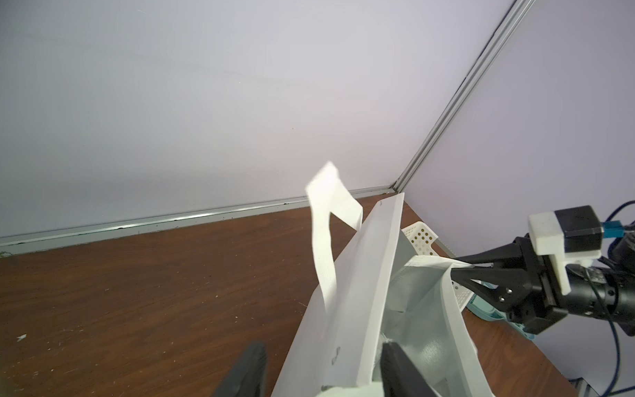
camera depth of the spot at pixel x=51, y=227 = 406 mm
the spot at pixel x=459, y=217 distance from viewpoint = 726 mm
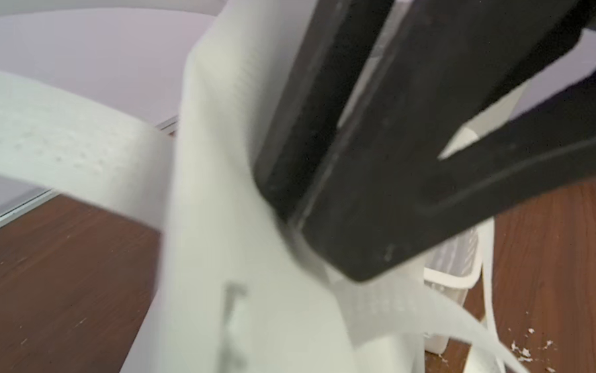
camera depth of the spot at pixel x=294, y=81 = 73 mm
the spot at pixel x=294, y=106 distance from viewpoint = 72 mm
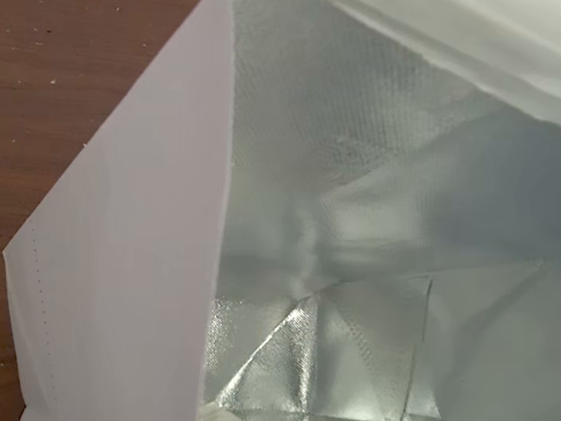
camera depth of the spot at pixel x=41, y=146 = 346 mm
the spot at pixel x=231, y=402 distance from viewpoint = 346 mm
